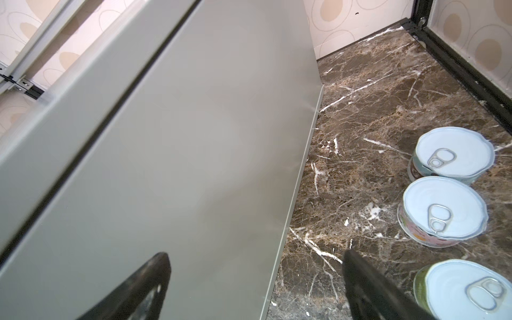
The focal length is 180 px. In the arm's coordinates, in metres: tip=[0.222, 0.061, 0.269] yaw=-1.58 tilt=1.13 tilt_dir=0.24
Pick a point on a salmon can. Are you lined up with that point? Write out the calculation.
Salmon can: pixel (459, 290)
Where the gripper would land, going straight down: (331, 280)
Error right in the image ≈ 0.133 m
Error up in the image ≈ -0.013 m
Image right, in the arm's axes = (cos(yaw), sin(yaw)) = (cos(-1.58), sin(-1.58)) = (-0.009, -1.000)
Image up, in the arm's axes = (-sin(yaw), cos(yaw)) = (1.000, -0.009)
Move = error right * image right + error up * image up = 0.133 * (-0.009, -1.000) + (-0.013) * (1.000, -0.009) = (-0.014, -0.133) m
New position = tip + move = (0.222, 0.061) + (-0.014, -0.133) = (0.208, -0.072) m
Length of the move = sqrt((-0.014)^2 + (-0.133)^2) = 0.134 m
Lined up (within 0.02 m)? 0.134 >= 0.02, so no
